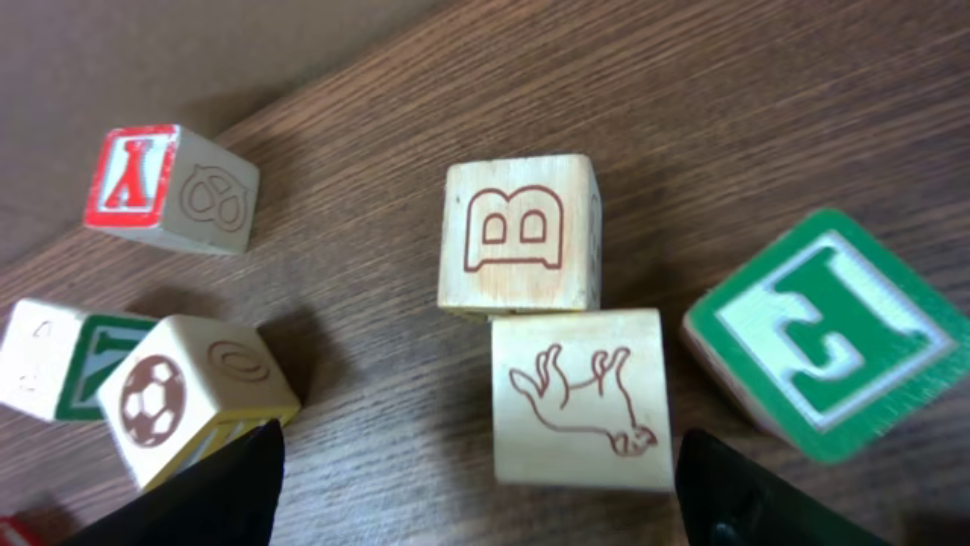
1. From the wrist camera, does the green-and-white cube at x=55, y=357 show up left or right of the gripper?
Easy: left.
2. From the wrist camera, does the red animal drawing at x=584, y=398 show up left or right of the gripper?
Easy: right.
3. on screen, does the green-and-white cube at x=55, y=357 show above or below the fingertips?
The green-and-white cube at x=55, y=357 appears above the fingertips in the frame.
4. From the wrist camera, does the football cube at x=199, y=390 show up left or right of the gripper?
Easy: left.
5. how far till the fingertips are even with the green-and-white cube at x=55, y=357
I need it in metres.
Still 0.037 m.
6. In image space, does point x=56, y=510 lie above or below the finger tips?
Point x=56, y=510 appears below the finger tips in the picture.
